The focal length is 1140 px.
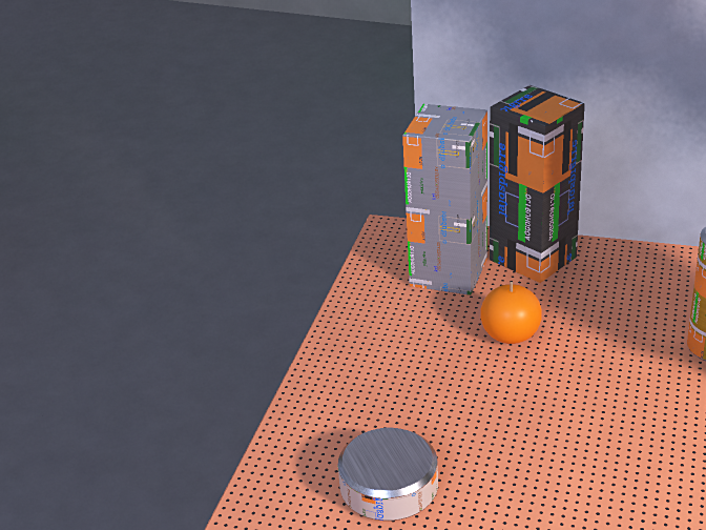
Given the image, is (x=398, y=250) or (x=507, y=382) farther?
(x=398, y=250)

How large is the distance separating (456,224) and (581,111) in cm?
17.0

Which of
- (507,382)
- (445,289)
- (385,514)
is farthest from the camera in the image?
(445,289)

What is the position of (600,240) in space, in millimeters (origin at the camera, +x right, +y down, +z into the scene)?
(280, -28, 1293)

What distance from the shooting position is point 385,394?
1095mm

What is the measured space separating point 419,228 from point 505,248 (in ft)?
0.365

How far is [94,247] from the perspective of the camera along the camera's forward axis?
279.4cm

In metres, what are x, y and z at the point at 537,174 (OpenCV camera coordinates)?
(0.187, -0.092, 1.162)

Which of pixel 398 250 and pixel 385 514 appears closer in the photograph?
pixel 385 514

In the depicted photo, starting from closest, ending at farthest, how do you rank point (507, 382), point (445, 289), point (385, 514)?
point (385, 514) < point (507, 382) < point (445, 289)

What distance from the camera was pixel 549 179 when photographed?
3.830 ft

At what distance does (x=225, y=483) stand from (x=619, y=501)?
123.3 cm

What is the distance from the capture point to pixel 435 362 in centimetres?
113.1

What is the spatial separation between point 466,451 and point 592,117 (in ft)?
2.141

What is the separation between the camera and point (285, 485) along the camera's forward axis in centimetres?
100.3

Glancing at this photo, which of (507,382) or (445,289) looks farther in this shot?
(445,289)

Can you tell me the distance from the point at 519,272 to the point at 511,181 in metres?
0.111

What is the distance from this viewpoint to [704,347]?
1.094 meters

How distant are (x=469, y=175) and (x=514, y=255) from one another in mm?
142

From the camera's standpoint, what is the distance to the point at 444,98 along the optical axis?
156.7 centimetres

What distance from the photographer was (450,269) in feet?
3.972

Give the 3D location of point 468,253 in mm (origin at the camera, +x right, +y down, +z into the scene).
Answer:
(120, -11, 1192)

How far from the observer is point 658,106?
58.50 inches
